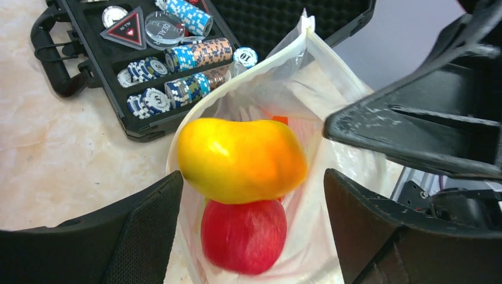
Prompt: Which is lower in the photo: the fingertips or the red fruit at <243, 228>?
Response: the red fruit at <243, 228>

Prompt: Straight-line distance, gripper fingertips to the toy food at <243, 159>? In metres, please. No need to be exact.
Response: 0.01 m

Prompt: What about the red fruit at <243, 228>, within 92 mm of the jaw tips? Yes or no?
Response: yes

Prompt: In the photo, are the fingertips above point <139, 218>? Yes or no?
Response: yes

